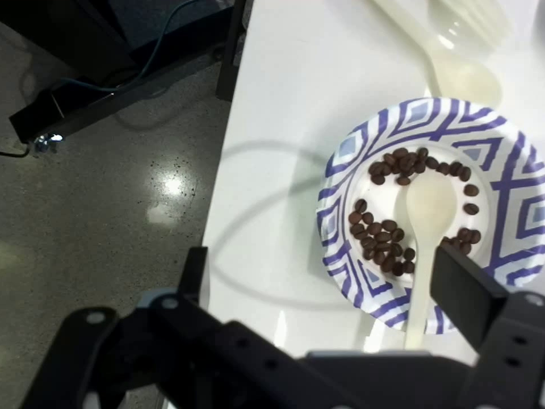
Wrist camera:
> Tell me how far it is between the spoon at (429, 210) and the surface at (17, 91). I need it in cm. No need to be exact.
118 cm
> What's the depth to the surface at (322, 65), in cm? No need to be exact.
30 cm
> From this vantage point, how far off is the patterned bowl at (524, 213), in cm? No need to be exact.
29 cm
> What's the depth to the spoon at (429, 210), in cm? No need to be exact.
30 cm
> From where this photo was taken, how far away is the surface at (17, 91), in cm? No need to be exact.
110 cm
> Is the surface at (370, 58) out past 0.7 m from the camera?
No
